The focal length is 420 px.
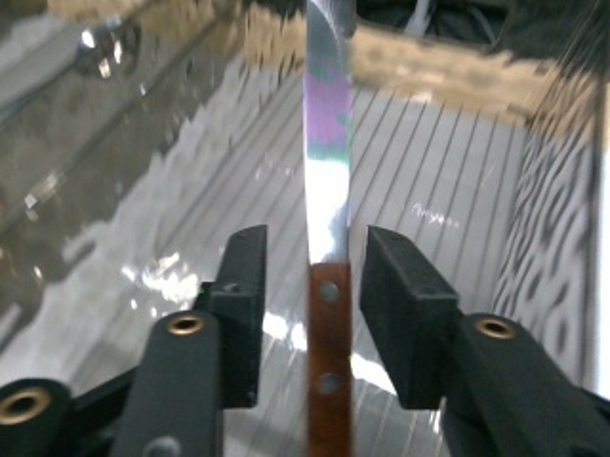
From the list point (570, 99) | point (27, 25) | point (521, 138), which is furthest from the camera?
point (27, 25)

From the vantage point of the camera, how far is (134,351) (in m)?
0.169

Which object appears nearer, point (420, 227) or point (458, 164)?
point (420, 227)

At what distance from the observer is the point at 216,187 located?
218mm

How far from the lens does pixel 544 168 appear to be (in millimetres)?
186

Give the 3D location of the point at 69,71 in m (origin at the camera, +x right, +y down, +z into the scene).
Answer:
(-0.094, -0.063, 0.157)

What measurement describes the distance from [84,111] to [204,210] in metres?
0.071

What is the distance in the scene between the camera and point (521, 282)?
0.161 meters

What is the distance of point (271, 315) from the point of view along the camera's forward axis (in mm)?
179

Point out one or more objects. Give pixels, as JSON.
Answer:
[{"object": "knife", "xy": [328, 191]}]

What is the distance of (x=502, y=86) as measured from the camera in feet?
0.804

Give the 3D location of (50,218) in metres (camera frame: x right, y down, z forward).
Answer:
(-0.082, -0.003, 0.127)

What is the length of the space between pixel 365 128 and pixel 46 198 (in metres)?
0.174

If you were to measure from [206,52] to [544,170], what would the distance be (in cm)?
15.5

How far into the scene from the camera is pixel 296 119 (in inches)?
9.77

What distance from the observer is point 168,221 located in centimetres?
19.7

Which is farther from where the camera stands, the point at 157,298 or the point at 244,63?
the point at 244,63

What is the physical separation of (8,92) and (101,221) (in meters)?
0.186
